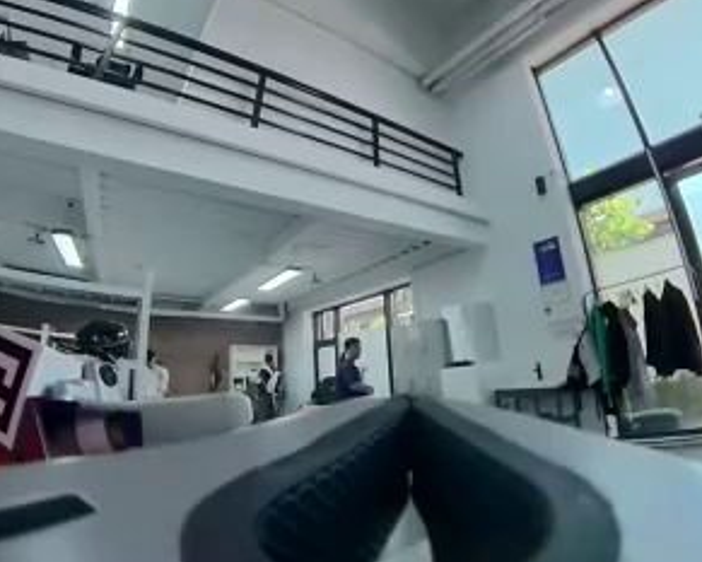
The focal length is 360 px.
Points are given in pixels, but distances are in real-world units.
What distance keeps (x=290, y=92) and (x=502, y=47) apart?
2624 millimetres

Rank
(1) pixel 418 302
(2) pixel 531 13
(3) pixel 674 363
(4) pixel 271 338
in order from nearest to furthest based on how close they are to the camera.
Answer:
(3) pixel 674 363 < (2) pixel 531 13 < (1) pixel 418 302 < (4) pixel 271 338

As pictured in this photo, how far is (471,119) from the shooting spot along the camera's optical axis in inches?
166.69

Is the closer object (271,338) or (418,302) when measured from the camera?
(418,302)

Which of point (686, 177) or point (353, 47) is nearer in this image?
point (686, 177)

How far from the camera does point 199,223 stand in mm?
3771

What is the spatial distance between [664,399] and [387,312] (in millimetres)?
3862

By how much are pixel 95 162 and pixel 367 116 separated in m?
2.607

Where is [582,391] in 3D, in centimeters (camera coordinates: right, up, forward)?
(200.9, -107.2, 284.2)

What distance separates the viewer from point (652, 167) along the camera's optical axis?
255.3 centimetres

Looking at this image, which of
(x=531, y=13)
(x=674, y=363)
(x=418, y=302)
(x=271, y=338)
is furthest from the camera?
(x=271, y=338)

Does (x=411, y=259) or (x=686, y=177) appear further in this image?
(x=411, y=259)

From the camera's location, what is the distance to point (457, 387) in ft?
12.004

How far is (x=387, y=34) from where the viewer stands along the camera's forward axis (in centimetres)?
413.5

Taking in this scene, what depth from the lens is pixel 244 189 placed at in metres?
2.703

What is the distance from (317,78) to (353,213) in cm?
176.6

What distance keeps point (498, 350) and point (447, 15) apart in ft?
15.425

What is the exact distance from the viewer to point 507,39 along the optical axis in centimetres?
343.7

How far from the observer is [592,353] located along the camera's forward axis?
2662 millimetres

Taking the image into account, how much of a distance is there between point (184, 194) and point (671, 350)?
4.287 metres

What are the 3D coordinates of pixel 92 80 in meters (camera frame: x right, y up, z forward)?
(-1.871, 1.291, 2.102)

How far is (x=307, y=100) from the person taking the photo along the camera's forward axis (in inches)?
141.74

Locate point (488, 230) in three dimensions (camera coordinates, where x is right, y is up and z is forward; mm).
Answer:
(1570, 557, 3928)
